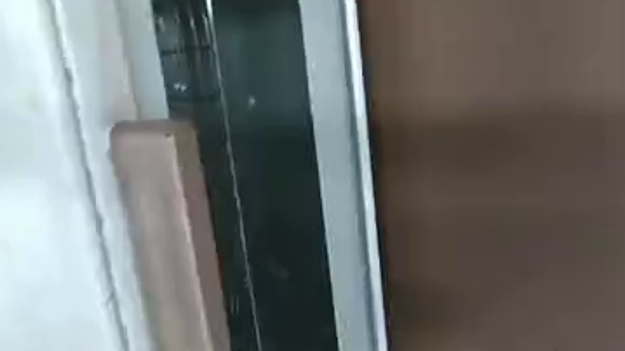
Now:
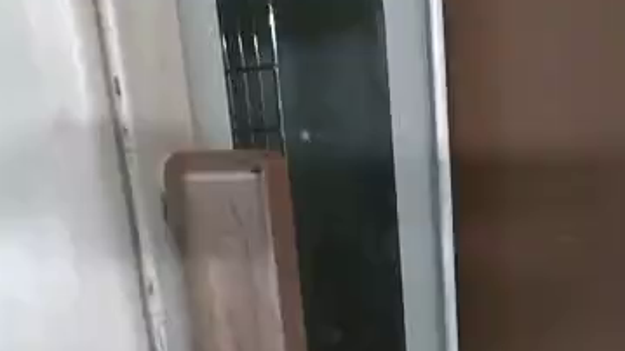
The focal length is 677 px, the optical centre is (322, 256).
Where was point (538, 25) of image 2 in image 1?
[437, 2]
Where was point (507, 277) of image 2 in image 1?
[422, 217]
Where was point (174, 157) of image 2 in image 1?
[116, 126]
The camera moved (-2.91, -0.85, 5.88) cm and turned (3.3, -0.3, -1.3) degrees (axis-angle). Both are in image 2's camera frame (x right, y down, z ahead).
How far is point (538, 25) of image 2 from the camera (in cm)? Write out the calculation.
In image 1: (437, 2)
Lens distortion: small
With the camera's turn undone = (437, 2) rotated by (-3.3, 0.3, 1.3) degrees = (444, 48)
Parallax in x = 444 - 538 = -94 px
Pixels from centre = 444 - 322 = 122 px
Depth = (focal length · move right - pixels from centre · move ahead) / parallax = (677 · (-2.91) - 122 · 5.88) / (-94) = (-1970.07 - 717.36) / (-94) = -2687.43 / (-94) = 28.6 cm
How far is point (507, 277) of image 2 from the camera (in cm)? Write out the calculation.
In image 1: (422, 217)
Lens distortion: small
With the camera's turn undone = (422, 217) rotated by (-3.3, 0.3, 1.3) degrees = (426, 258)
Parallax in x = 426 - 507 = -81 px
Pixels from centre = 426 - 322 = 104 px
Depth = (focal length · move right - pixels from centre · move ahead) / parallax = (677 · (-2.91) - 104 · 5.88) / (-81) = (-1970.07 - 611.52) / (-81) = -2581.59 / (-81) = 31.9 cm
